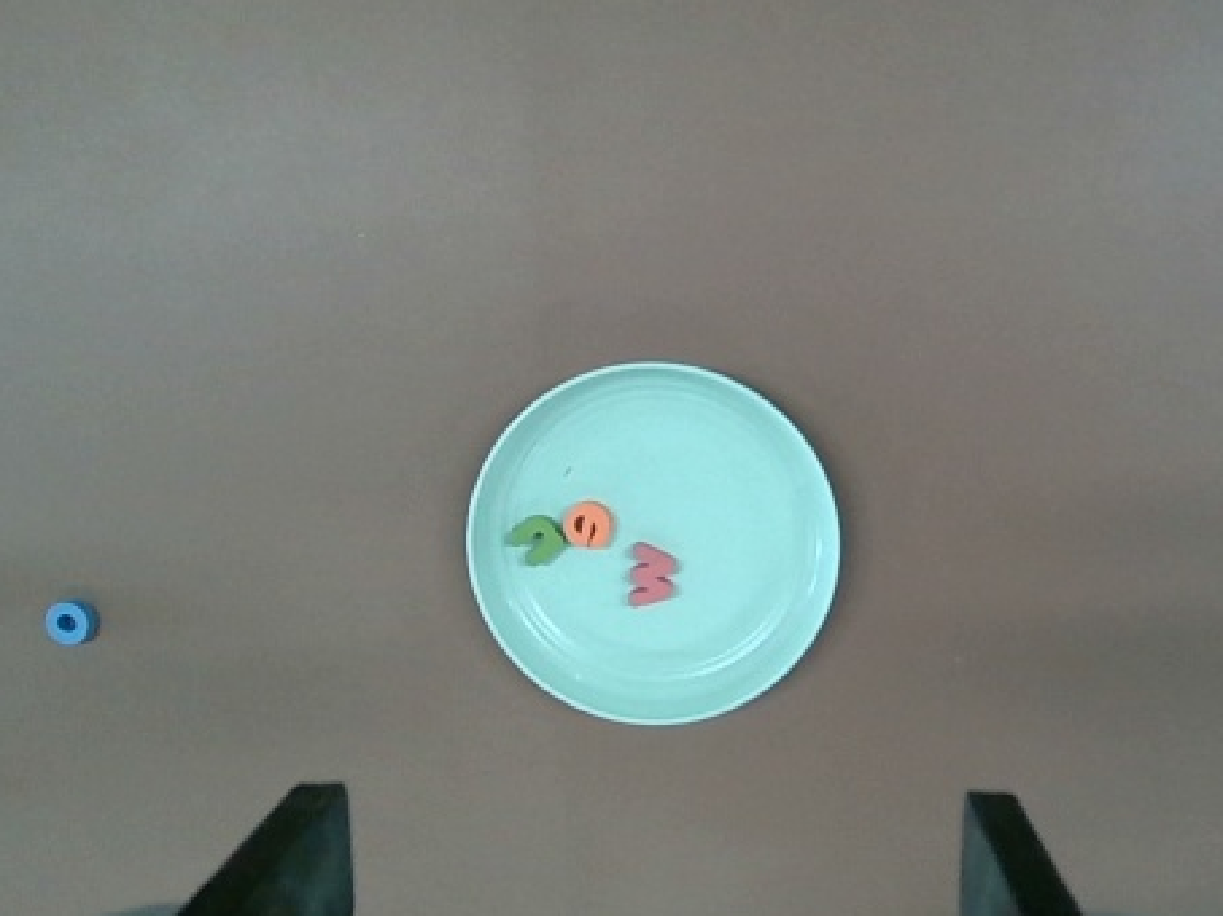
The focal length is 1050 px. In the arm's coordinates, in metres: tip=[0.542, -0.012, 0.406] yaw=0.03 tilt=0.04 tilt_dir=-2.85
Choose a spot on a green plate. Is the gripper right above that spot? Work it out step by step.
Green plate: at (728, 472)
Where the gripper would land: (733, 452)
Gap right in the picture ≈ -0.002 m
Gap up in the picture ≈ -0.012 m
Picture right, in the arm's axes = (cos(yaw), sin(yaw)) = (cos(0.03), sin(0.03)) = (1.000, 0.030)
Picture up, in the arm's axes = (-sin(yaw), cos(yaw)) = (-0.030, 1.000)
Move = gap right · picture right + gap up · picture up = -0.002 · (1.000, 0.030) + (-0.012) · (-0.030, 1.000) = (-0.002, -0.012) m
Goal = tip + move = (0.542, -0.012) + (-0.002, -0.012) = (0.540, -0.024) m
Length of the move = √((-0.002)² + (-0.012)²) = 0.012 m
Lined up (within 0.02 m)? 0.012 < 0.02, so yes
